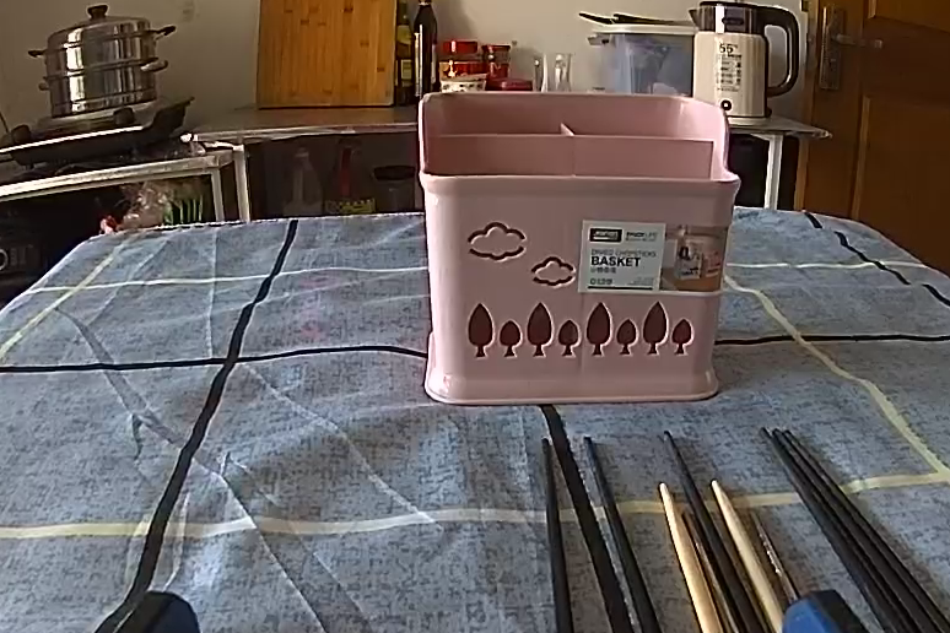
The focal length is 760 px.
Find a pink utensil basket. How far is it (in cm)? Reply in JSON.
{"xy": [575, 215], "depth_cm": 32.3}
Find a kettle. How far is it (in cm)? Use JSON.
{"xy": [732, 49], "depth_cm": 122.4}
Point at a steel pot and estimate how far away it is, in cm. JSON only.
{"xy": [104, 60], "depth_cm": 121.0}
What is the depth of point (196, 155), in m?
1.18
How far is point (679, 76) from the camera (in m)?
1.43
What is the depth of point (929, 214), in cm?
151.2
